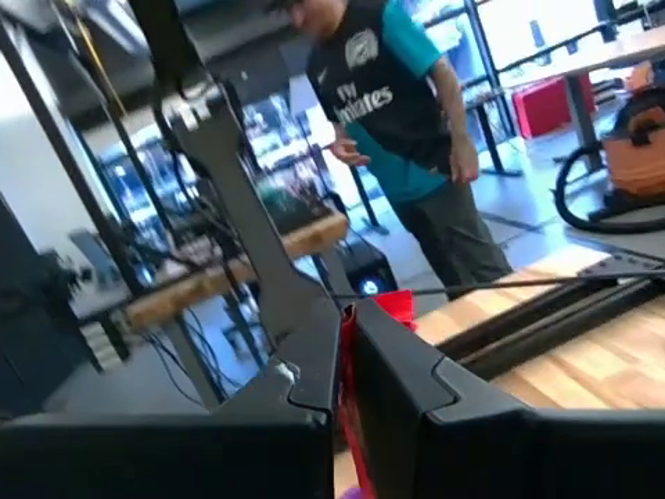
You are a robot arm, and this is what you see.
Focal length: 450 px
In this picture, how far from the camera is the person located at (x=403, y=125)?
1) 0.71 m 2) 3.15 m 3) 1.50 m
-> 3
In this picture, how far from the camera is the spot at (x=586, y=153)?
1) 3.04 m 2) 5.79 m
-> 1
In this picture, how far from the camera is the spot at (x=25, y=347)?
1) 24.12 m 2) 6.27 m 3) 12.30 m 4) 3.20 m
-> 4
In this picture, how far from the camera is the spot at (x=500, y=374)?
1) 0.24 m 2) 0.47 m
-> 2
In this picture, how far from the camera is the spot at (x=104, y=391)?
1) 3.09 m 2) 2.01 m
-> 1
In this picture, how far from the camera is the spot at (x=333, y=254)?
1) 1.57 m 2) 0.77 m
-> 1
